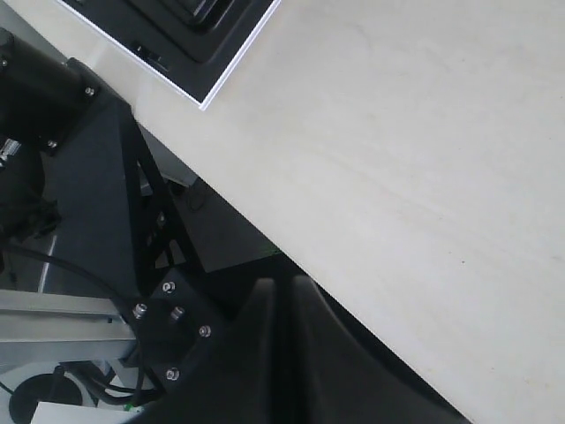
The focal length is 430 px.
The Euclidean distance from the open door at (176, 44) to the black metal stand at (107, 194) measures 7.8 inches.
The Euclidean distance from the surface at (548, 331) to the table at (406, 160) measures 5.7 inches.
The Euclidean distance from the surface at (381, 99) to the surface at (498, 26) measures 3.9 inches.
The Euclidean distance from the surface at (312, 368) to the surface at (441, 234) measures 10.1 inches.
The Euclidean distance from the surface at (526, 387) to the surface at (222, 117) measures 13.0 inches.
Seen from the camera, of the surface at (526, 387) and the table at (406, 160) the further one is the table at (406, 160).
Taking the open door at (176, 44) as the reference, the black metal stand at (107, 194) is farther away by 4.4 inches.
